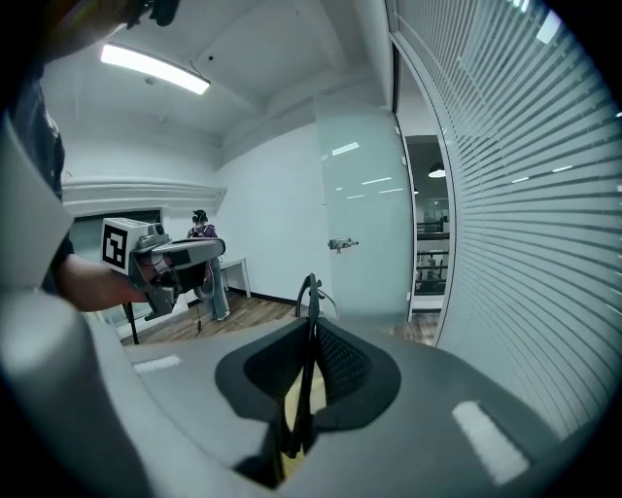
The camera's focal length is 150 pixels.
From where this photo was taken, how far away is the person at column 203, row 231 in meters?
1.73
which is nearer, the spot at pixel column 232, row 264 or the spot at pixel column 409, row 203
spot at pixel column 409, row 203
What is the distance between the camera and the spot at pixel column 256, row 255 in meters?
2.31
